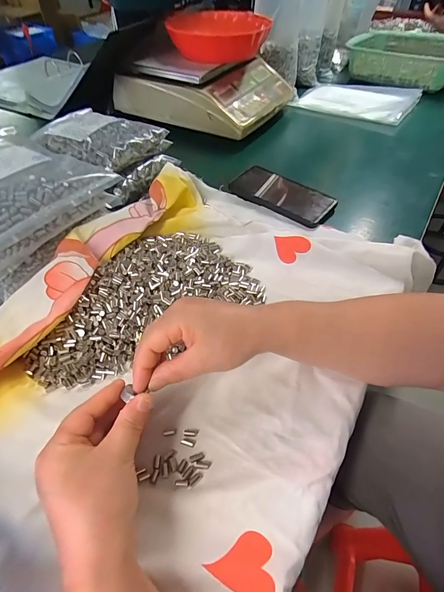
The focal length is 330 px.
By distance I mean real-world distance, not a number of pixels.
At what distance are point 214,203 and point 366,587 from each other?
897 mm

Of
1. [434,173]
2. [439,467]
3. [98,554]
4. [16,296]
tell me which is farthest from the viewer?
[434,173]

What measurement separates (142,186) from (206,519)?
44.6 cm

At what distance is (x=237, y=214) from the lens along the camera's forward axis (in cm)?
55.0

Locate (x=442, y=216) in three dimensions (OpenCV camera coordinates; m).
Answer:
(1.028, -0.360, 1.631)

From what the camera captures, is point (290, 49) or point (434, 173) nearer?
point (434, 173)

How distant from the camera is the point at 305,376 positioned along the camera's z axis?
0.330m

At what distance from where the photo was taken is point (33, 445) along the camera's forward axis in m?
0.275

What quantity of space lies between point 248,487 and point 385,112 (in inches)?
32.56

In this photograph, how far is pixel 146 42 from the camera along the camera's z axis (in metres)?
0.699

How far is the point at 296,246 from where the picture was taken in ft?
1.482

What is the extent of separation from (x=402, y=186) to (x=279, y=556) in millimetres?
580

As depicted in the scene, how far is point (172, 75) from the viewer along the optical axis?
0.668m

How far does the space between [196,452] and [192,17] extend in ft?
2.889

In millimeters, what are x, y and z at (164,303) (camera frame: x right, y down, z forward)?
(-66, 11, 376)

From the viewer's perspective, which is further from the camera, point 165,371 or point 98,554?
point 165,371

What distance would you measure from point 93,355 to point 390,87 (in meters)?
0.954

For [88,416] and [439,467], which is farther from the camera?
[439,467]

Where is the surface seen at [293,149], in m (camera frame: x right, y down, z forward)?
(0.145, -0.297, 0.724)

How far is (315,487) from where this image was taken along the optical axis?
25.8cm

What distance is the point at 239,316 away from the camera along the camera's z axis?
268mm

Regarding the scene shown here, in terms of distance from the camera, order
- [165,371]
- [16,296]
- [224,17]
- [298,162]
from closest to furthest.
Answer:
[165,371]
[16,296]
[298,162]
[224,17]

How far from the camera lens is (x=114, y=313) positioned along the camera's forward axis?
0.367 meters
